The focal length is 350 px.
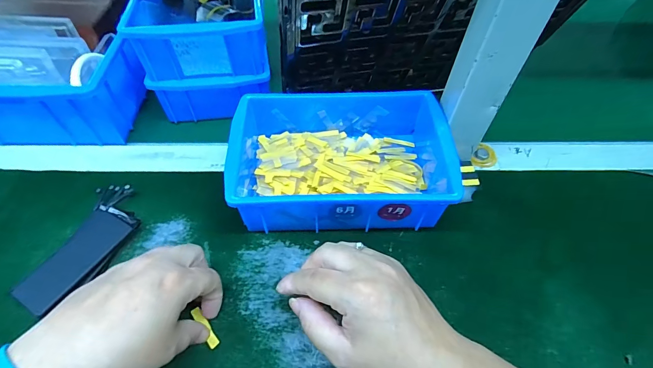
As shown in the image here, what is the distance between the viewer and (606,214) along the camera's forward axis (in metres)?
0.360

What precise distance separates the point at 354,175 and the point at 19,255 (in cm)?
31.2

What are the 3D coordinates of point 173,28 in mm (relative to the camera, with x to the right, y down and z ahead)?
(-146, -148, 331)

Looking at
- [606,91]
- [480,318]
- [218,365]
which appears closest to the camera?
[218,365]

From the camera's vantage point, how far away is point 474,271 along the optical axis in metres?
0.312

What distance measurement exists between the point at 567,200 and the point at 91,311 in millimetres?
430

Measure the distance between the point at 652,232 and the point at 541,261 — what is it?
0.400 ft

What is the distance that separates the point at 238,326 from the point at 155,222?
133mm

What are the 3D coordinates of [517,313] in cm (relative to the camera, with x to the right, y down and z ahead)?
(16.1, 10.9, 29.2)

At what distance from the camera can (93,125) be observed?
37.2cm

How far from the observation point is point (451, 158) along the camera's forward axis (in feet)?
1.005

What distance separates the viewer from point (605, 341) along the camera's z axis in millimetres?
279

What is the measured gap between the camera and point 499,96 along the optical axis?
0.303 meters

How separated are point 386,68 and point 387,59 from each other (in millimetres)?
17

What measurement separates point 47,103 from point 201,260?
233 millimetres

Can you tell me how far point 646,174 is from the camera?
0.385 metres

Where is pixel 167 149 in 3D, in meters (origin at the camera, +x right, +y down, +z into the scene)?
(-0.182, -0.039, 0.396)

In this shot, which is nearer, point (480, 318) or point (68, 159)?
point (480, 318)

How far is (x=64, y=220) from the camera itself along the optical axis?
331 millimetres

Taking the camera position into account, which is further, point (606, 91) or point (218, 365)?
point (606, 91)

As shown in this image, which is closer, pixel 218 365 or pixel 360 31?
pixel 218 365

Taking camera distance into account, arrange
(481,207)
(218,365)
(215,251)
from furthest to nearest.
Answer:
(481,207) → (215,251) → (218,365)

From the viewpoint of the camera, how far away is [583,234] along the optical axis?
1.141 ft
